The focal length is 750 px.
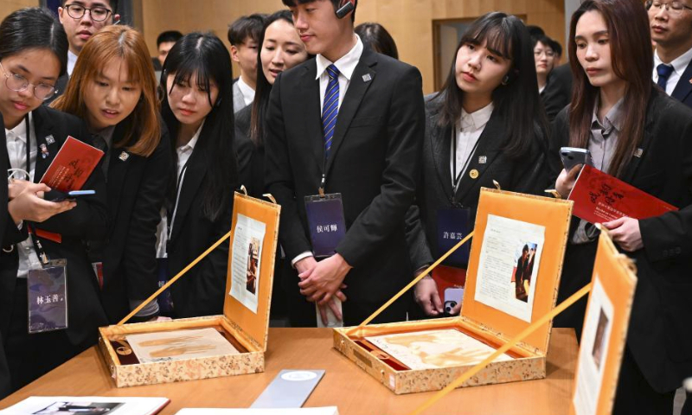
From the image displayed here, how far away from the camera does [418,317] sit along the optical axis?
2496mm

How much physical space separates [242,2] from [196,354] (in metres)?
6.53

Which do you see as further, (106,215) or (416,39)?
(416,39)

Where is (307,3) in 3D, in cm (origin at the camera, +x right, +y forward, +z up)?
(-11, 223, 60)

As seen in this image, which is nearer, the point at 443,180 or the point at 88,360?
the point at 88,360

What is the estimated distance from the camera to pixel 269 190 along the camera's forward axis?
7.80ft

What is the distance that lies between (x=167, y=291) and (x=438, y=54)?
584cm

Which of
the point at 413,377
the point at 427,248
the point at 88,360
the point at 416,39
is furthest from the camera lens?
the point at 416,39

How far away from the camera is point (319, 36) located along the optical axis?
2.26m

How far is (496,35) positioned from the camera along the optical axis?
2.58 metres

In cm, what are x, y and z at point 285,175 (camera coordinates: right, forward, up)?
(-19, 238, 10)

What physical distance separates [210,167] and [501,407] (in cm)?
132

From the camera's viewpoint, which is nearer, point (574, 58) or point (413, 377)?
point (413, 377)

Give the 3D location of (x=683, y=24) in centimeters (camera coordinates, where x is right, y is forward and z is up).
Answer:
(145, 325, 79)

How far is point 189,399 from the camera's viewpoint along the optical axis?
149 cm

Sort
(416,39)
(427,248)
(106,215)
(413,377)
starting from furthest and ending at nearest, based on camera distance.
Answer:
(416,39), (427,248), (106,215), (413,377)

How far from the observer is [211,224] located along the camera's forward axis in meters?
2.38

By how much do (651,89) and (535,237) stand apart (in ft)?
2.52

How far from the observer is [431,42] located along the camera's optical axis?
24.9 feet

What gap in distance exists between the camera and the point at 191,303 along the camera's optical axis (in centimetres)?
237

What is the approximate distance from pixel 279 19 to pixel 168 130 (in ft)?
3.07

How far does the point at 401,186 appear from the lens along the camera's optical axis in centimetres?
220

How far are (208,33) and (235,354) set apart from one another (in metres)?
1.31
